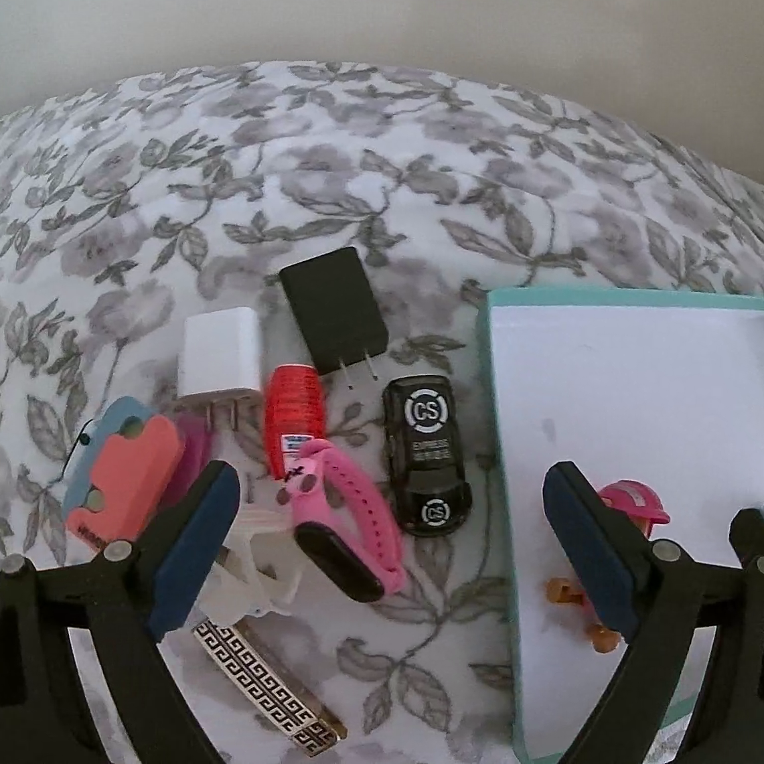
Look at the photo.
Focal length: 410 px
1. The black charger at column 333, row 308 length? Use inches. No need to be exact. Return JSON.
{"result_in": 2}
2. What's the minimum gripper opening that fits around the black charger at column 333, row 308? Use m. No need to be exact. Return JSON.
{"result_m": 0.04}
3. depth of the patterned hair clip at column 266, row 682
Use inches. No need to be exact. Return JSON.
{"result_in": 5}
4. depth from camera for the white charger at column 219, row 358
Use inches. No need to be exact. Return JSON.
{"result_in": 7}
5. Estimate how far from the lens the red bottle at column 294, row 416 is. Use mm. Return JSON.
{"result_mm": 171}
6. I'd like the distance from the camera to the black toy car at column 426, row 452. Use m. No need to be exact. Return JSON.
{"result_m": 0.16}
